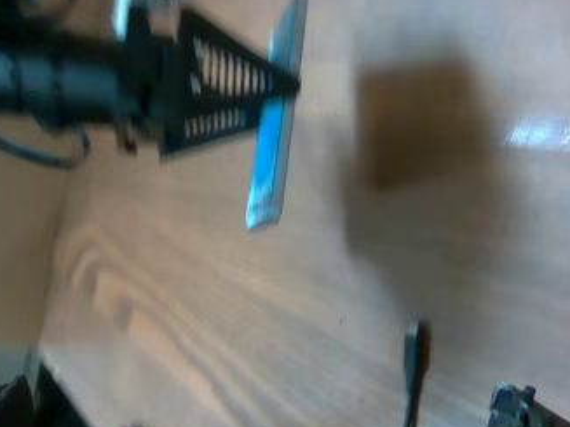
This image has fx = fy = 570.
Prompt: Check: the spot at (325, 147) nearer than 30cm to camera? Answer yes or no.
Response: no

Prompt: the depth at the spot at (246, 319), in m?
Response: 0.481

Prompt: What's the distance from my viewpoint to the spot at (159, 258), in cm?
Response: 62.0

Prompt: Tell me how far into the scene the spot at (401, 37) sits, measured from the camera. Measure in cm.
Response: 38.4

